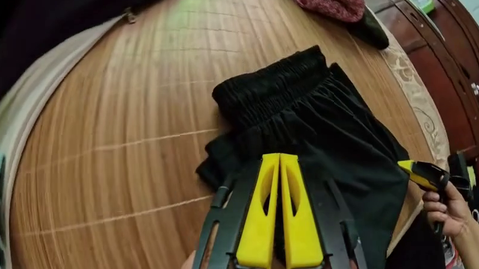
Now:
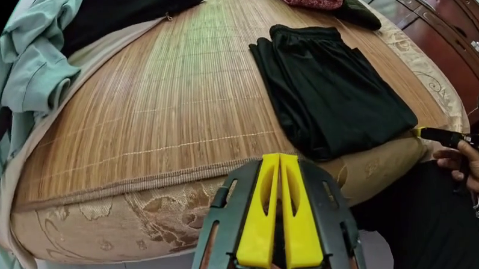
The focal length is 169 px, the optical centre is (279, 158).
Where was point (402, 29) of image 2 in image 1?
[407, 53]
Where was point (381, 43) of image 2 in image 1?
[385, 68]
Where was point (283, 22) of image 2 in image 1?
[302, 44]
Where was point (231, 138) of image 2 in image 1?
out of view
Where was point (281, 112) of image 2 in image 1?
hidden
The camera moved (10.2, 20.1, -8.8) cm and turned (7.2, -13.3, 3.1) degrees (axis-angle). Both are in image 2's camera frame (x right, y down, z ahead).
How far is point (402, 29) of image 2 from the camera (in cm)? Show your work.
Same point in image 1: (407, 53)
Lens distortion: too large to triangulate
Depth ≈ 64.6 cm
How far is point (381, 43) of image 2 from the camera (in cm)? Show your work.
Same point in image 1: (385, 68)
Lens distortion: too large to triangulate
Depth ≈ 61.2 cm
